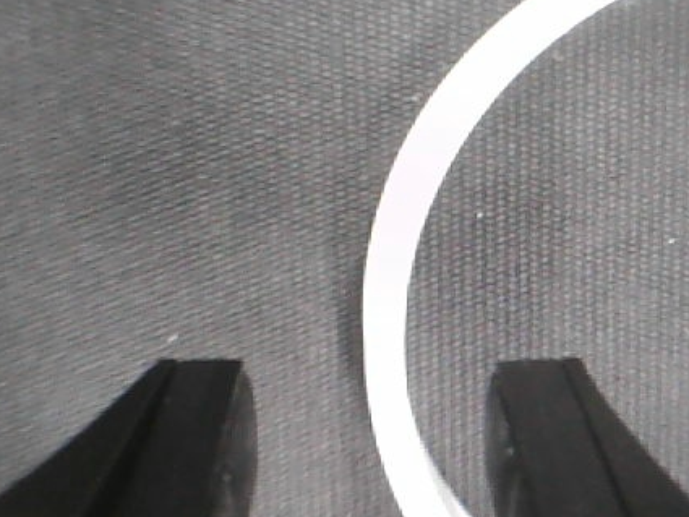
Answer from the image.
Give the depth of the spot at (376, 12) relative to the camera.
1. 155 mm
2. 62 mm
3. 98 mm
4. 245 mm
1.

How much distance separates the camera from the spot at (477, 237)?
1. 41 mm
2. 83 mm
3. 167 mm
3.

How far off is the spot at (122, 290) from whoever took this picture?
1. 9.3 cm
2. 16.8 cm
2.

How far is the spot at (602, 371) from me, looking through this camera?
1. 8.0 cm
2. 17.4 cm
2.

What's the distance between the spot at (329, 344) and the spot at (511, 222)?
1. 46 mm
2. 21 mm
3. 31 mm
1.

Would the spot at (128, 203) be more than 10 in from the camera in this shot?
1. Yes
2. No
2.

